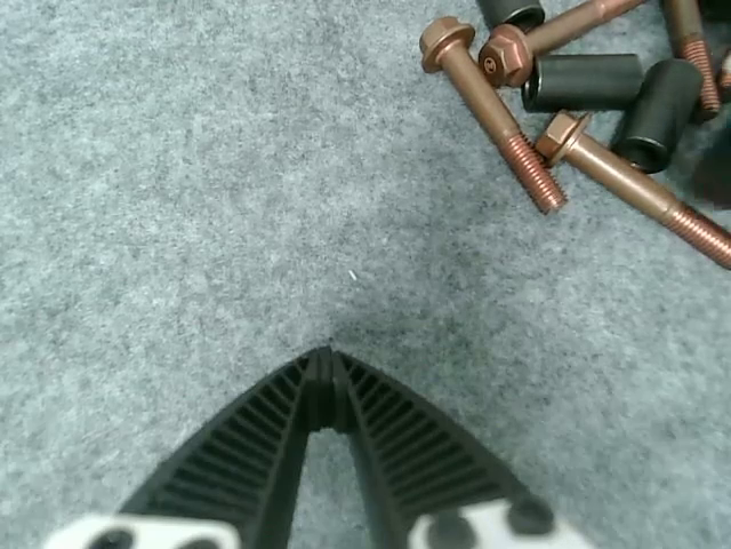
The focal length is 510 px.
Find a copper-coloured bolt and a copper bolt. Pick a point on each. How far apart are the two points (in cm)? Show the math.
Copper-coloured bolt: at (446, 40), depth ~ 17.4 cm
Copper bolt: at (511, 48), depth ~ 17.0 cm
Offset in the image plane ~ 2.1 cm
Depth offset = 17.4 - 17.0 = 0.4 cm
Straight-line distance = sqrt(offset in the image plane**2 + depth offset**2) = sqrt(2.1**2 + 0.4**2) = 2.1 cm
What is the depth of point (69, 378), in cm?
15.5
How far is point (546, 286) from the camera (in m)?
0.164
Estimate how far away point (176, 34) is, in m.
0.191
